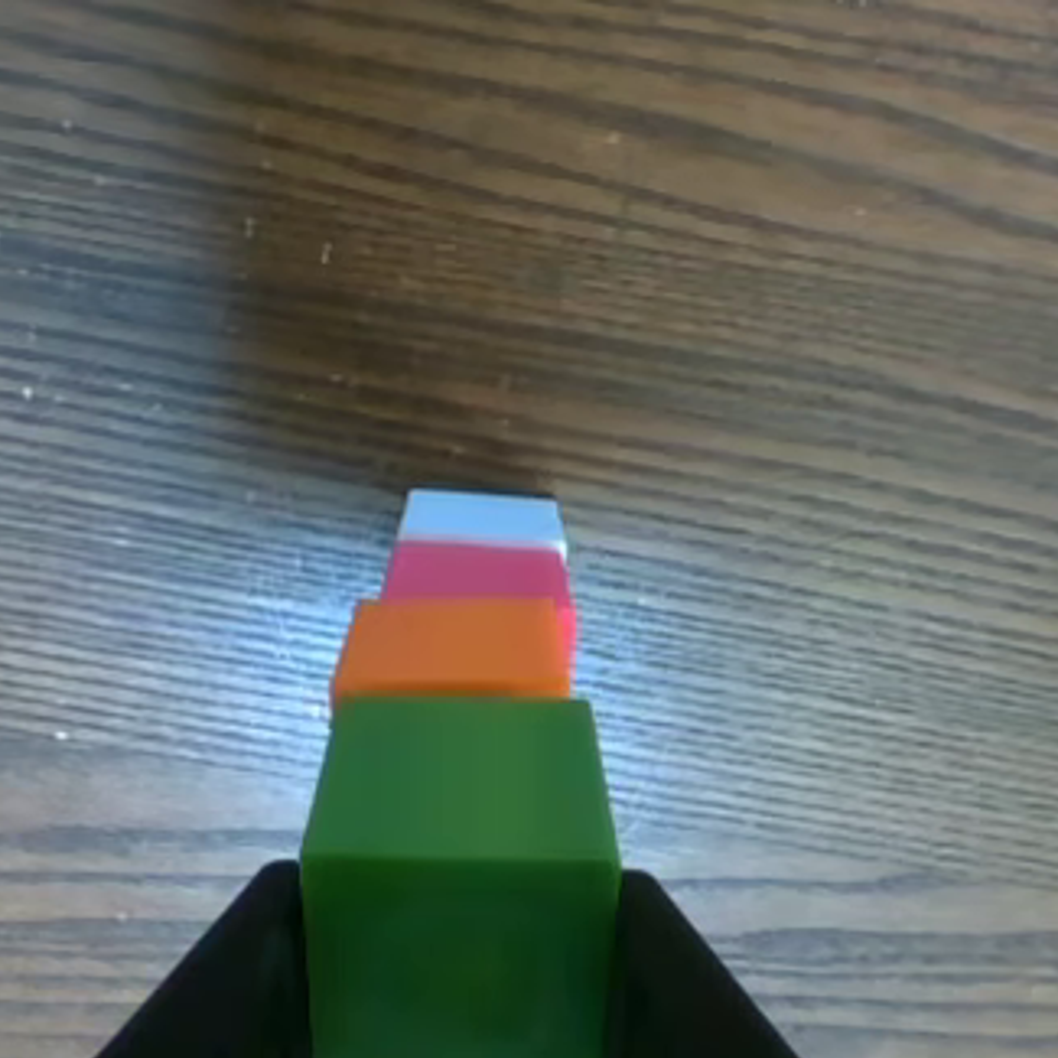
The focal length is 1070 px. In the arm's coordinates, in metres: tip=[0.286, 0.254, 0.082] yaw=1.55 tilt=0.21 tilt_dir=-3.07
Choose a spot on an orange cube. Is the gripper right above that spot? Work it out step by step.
Orange cube: at (457, 652)
Where the gripper would land: (457, 924)
Offset right in the picture ≈ -0.001 m
Offset up in the picture ≈ 0.019 m
Picture right, in the arm's axes = (cos(yaw), sin(yaw)) = (cos(1.55), sin(1.55)) = (0.021, 1.000)
Picture up, in the arm's axes = (-sin(yaw), cos(yaw)) = (-1.000, 0.021)
Move = offset right * picture right + offset up * picture up = -0.001 * (0.021, 1.000) + 0.019 * (-1.000, 0.021) = (-0.019, -0.001) m
Target = tip + move = (0.286, 0.254) + (-0.019, -0.001) = (0.267, 0.253) m
Length of the move = sqrt((-0.019)^2 + (-0.001)^2) = 0.019 m
Lined up (within 0.02 m)? 0.019 < 0.02, so yes
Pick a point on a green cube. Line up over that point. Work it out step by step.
Green cube: at (460, 913)
Where the gripper would land: (457, 924)
Offset right in the picture ≈ 0.000 m
Offset up in the picture ≈ 0.009 m
Picture right, in the arm's axes = (cos(yaw), sin(yaw)) = (cos(1.55), sin(1.55)) = (0.021, 1.000)
Picture up, in the arm's axes = (-sin(yaw), cos(yaw)) = (-1.000, 0.021)
Move = offset right * picture right + offset up * picture up = 0.000 * (0.021, 1.000) + 0.009 * (-1.000, 0.021) = (-0.009, 0.000) m
Target = tip + move = (0.286, 0.254) + (-0.009, 0.000) = (0.277, 0.254) m
Length of the move = sqrt((-0.009)^2 + 0.000^2) = 0.009 m
Lined up before the move (within 0.02 m)? 0.009 < 0.02, so yes
